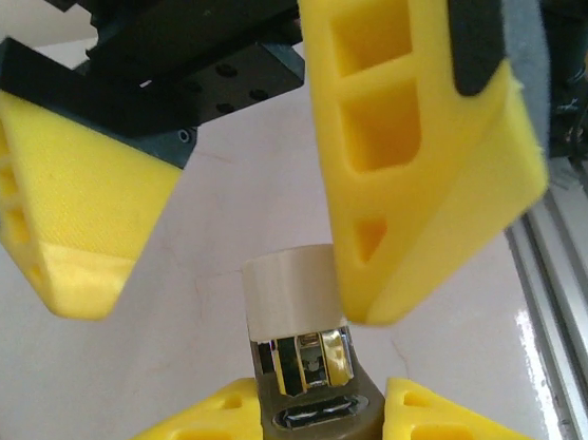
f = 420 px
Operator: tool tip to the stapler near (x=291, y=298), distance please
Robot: about 3.4 cm
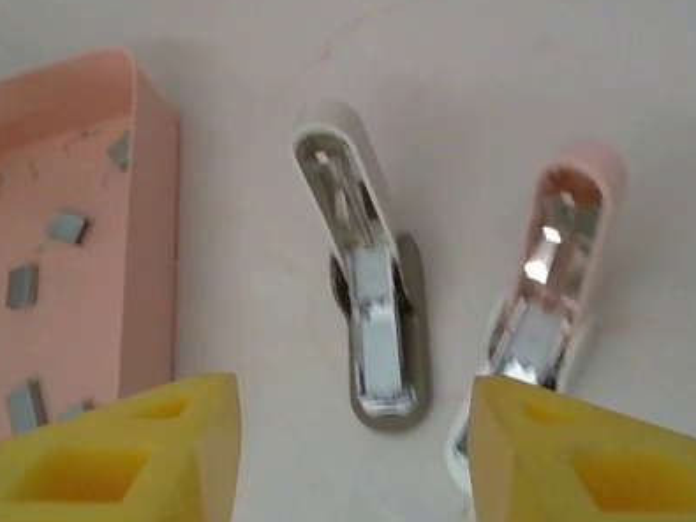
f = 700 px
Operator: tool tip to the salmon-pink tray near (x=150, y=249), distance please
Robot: about 19.3 cm
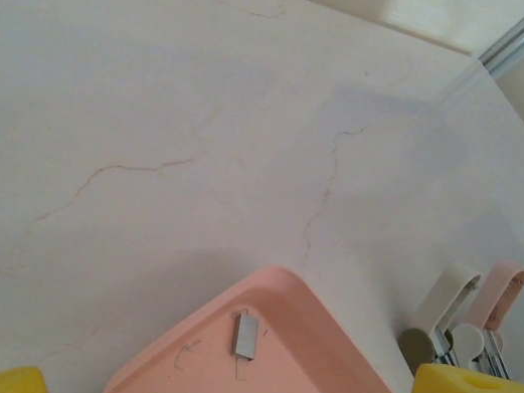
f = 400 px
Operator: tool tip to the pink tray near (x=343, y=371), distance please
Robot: about 15.3 cm
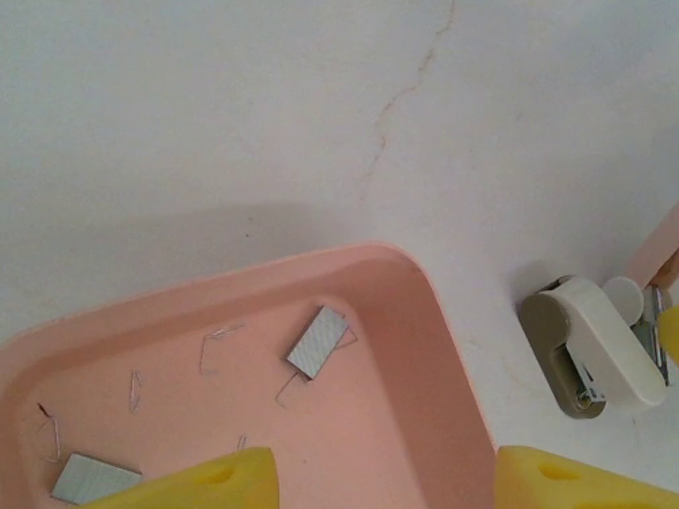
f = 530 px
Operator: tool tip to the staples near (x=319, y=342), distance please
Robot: about 10.2 cm
